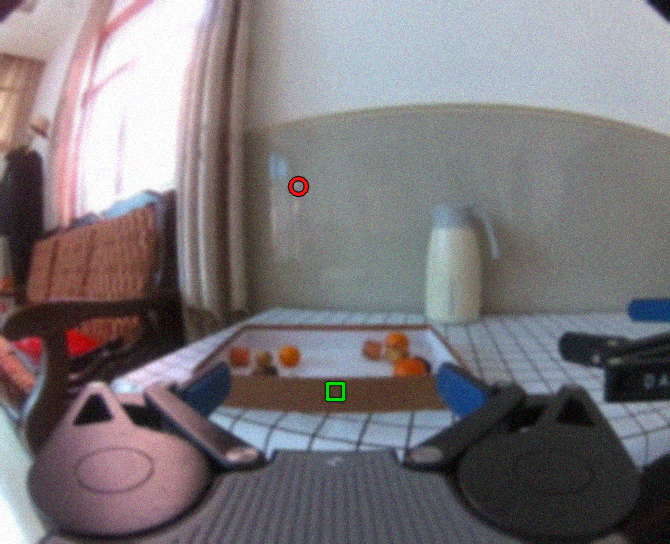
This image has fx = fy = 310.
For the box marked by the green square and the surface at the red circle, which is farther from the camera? the surface at the red circle
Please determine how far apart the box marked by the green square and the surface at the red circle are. 69.1 cm
